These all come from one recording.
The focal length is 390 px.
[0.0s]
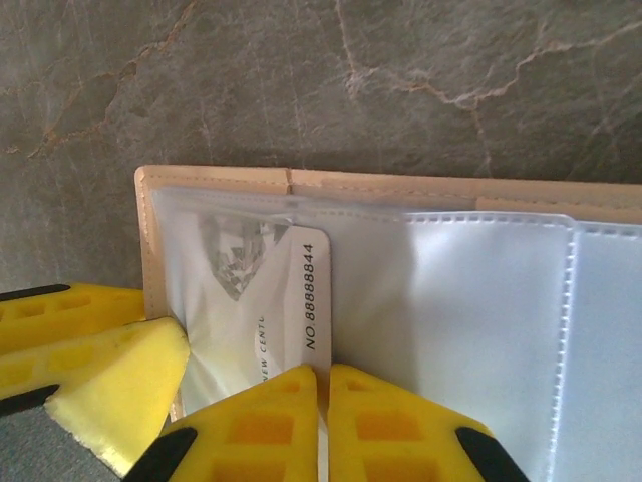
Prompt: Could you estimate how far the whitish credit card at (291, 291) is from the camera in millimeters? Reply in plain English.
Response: Along the camera's viewing axis, the whitish credit card at (291, 291) is 93 millimetres out.

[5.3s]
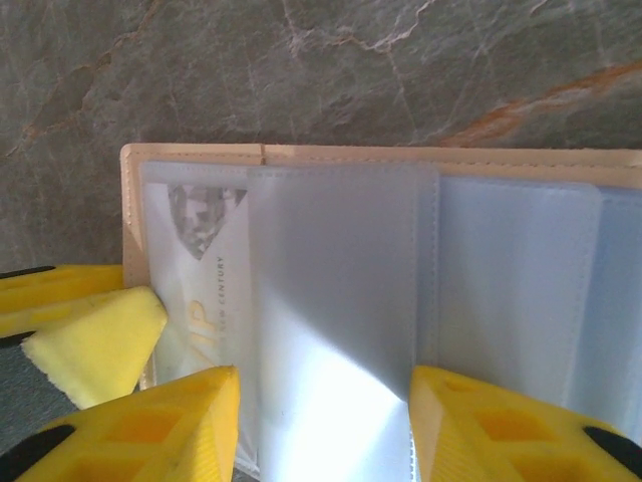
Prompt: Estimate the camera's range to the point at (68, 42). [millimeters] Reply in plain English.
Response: The point at (68, 42) lies at roughly 158 millimetres from the camera.

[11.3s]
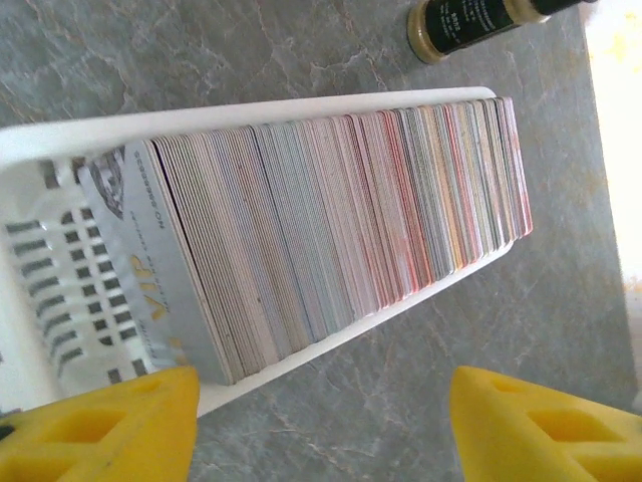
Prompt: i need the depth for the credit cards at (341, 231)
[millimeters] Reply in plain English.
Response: The z-distance from the camera to the credit cards at (341, 231) is 158 millimetres.

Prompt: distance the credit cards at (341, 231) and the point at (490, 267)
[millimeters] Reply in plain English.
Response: Going straight from the credit cards at (341, 231) to the point at (490, 267) covers 206 millimetres.

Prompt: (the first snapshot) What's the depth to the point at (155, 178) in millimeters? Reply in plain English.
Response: The point at (155, 178) lies at roughly 122 millimetres from the camera.

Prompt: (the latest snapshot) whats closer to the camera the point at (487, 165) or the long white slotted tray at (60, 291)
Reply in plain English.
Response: In the comparison between the point at (487, 165) and the long white slotted tray at (60, 291), the closer to the camera is the long white slotted tray at (60, 291).

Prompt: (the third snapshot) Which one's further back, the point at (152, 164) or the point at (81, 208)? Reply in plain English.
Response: Measured from the camera, the farther of the point at (152, 164) and the point at (81, 208) is the point at (81, 208).

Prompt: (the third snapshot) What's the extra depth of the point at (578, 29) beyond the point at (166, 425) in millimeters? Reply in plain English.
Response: How much farther the point at (578, 29) is than the point at (166, 425) from the camera: 330 millimetres.

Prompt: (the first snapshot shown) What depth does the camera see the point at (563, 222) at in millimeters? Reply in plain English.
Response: The range from the camera to the point at (563, 222) is 65 millimetres.

